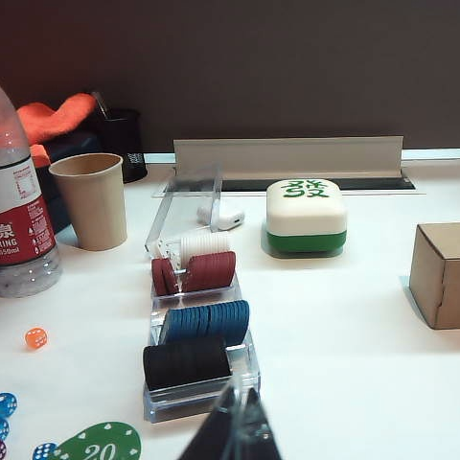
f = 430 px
The longest side of the paper cup at pixel x=89, y=200 is approximately 4.3 inches.
In this image, the depth of the paper cup at pixel x=89, y=200 is roughly 18.2 inches.
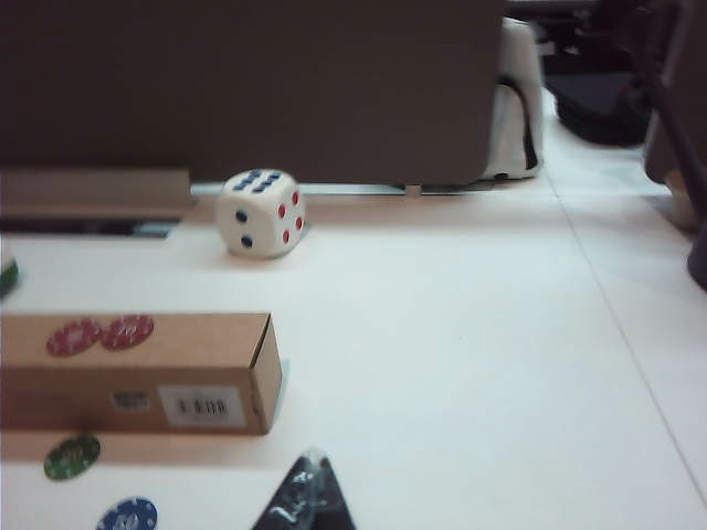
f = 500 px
In this image, the depth of the box at pixel x=134, y=381 is roughly 14.4 inches.
